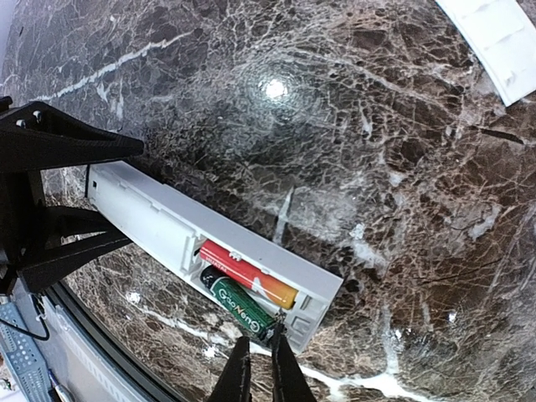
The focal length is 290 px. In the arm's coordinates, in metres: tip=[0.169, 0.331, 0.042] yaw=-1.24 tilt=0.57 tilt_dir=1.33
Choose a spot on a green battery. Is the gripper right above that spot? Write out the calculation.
Green battery: at (260, 322)
Going straight down, the gripper lands at: (262, 345)
Error right in the picture ≈ -0.002 m
Error up in the picture ≈ 0.008 m
Picture right, in the arm's axes = (cos(yaw), sin(yaw)) = (cos(-1.24), sin(-1.24)) = (0.325, -0.946)
Picture up, in the arm's axes = (-sin(yaw), cos(yaw)) = (0.946, 0.325)
Move = error right × picture right + error up × picture up = -0.002 × (0.325, -0.946) + 0.008 × (0.946, 0.325) = (0.007, 0.004) m
Goal = tip + move = (0.169, 0.331) + (0.007, 0.004) = (0.176, 0.335) m
Distance to move = √(0.007² + 0.004²) = 0.008 m
Lined up (within 0.02 m)? 0.008 < 0.02, so yes
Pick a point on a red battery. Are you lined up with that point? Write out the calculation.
Red battery: at (248, 275)
Going straight down, the gripper lands at: (262, 345)
Error right in the picture ≈ -0.012 m
Error up in the picture ≈ 0.022 m
Picture right, in the arm's axes = (cos(yaw), sin(yaw)) = (cos(-1.24), sin(-1.24)) = (0.325, -0.946)
Picture up, in the arm's axes = (-sin(yaw), cos(yaw)) = (0.946, 0.325)
Move = error right × picture right + error up × picture up = -0.012 × (0.325, -0.946) + 0.022 × (0.946, 0.325) = (0.017, 0.019) m
Goal = tip + move = (0.169, 0.331) + (0.017, 0.019) = (0.186, 0.350) m
Distance to move = √(0.017² + 0.019²) = 0.025 m
Lined up (within 0.02 m)? 0.025 ≥ 0.02, so no
